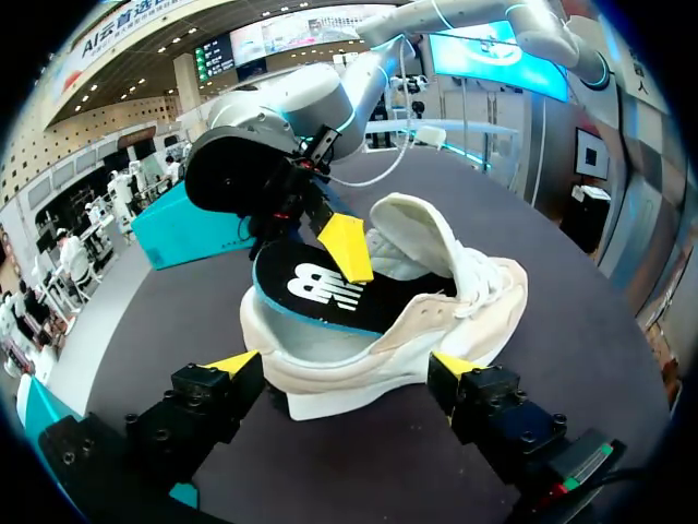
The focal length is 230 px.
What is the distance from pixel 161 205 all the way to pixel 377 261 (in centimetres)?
61.0

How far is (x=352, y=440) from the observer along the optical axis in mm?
157

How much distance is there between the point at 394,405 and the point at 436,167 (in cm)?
70.3

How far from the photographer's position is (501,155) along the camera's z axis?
6.943ft

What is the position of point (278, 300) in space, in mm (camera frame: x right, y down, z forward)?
(-34, 16, 110)

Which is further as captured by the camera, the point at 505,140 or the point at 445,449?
the point at 505,140

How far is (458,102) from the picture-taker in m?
3.144

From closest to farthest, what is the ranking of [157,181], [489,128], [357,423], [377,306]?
[377,306], [357,423], [489,128], [157,181]

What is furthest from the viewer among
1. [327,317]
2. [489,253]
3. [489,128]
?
[489,128]

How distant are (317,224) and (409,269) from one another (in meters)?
0.088

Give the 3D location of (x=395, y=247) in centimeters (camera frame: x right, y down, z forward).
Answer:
(3.8, -1.6, 17.8)

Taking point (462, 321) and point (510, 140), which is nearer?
point (462, 321)

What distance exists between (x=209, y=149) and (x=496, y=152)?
3.218 metres

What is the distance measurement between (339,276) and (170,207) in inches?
16.00

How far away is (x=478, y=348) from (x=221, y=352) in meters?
0.280

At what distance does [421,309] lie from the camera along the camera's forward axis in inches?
5.07

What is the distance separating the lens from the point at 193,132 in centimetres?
506.1

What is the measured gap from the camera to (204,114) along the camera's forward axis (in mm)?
4860

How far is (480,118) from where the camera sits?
9.001 feet

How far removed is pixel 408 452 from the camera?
0.140 metres

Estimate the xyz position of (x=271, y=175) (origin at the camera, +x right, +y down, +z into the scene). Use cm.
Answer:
(-5.9, -7.2, 16.4)

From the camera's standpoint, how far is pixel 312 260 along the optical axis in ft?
0.484
